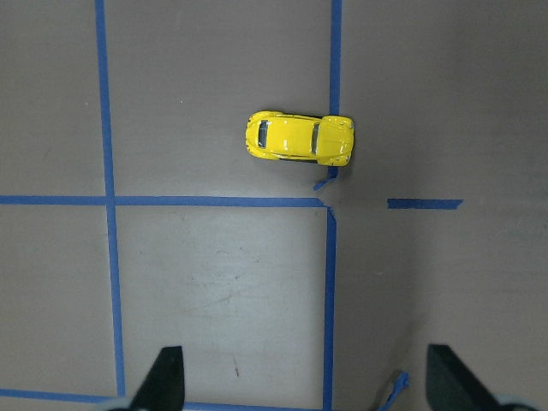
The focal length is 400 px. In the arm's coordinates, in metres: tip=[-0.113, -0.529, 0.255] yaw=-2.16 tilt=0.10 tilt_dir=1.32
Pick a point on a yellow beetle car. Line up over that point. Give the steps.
Yellow beetle car: pixel (276, 136)
Where the gripper would land: (312, 227)
Error right in the picture: about -0.033 m
Error up in the picture: about 0.094 m
Picture right, in the arm's axes = (cos(yaw), sin(yaw)) = (cos(-2.16), sin(-2.16)) = (-0.556, -0.831)
Picture up, in the arm's axes = (-sin(yaw), cos(yaw)) = (0.831, -0.556)
Move = error right * picture right + error up * picture up = -0.033 * (-0.556, -0.831) + 0.094 * (0.831, -0.556) = (0.096, -0.025) m
Goal = tip + move = (-0.113, -0.529) + (0.096, -0.025) = (-0.017, -0.554) m
Distance to move = sqrt(0.096^2 + (-0.025)^2) = 0.099 m
Lined up to begin with (within 0.02 m)? 0.099 >= 0.02, so no
